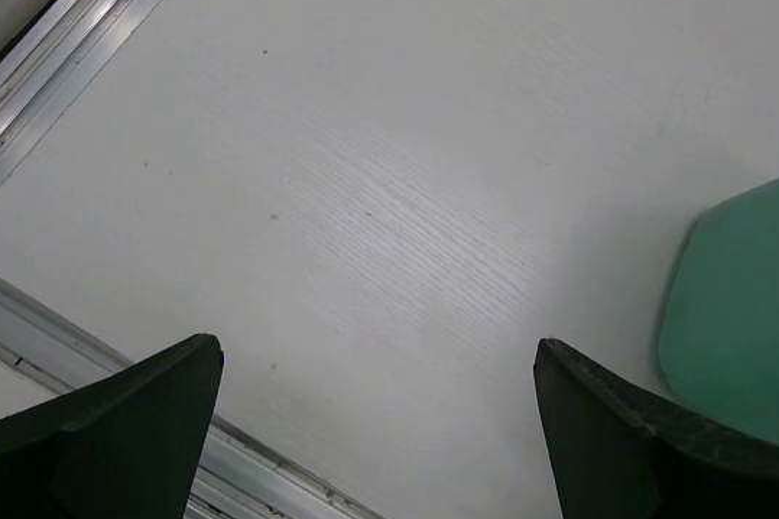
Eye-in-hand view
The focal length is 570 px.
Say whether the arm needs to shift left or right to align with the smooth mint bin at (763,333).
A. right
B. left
A.
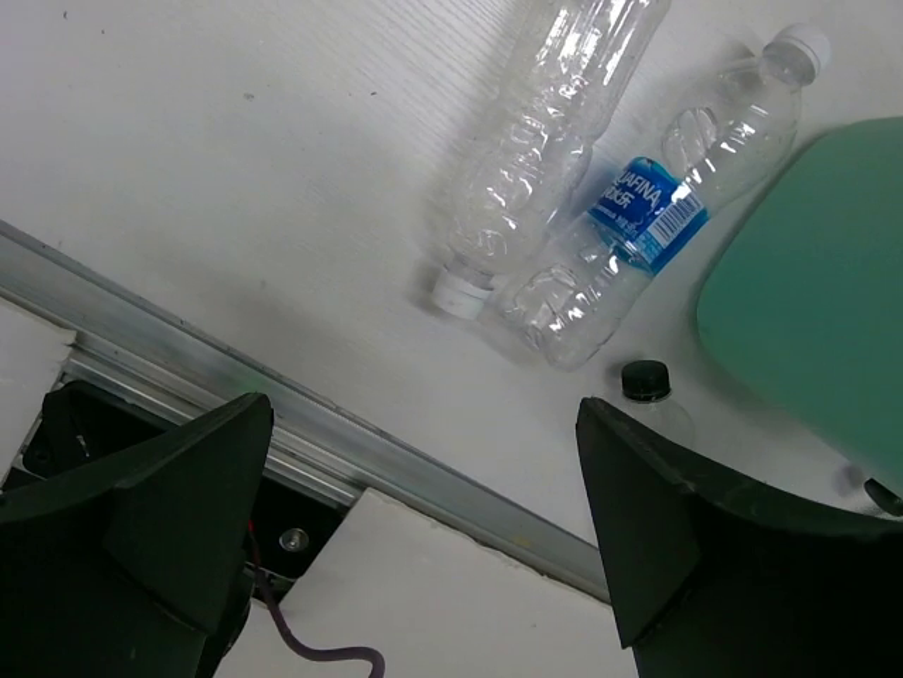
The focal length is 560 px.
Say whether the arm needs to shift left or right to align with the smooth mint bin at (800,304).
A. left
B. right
B.
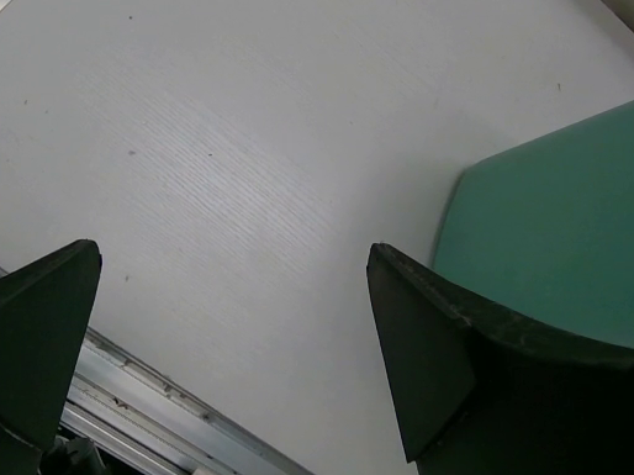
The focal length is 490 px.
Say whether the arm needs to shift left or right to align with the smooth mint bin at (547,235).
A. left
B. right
B.
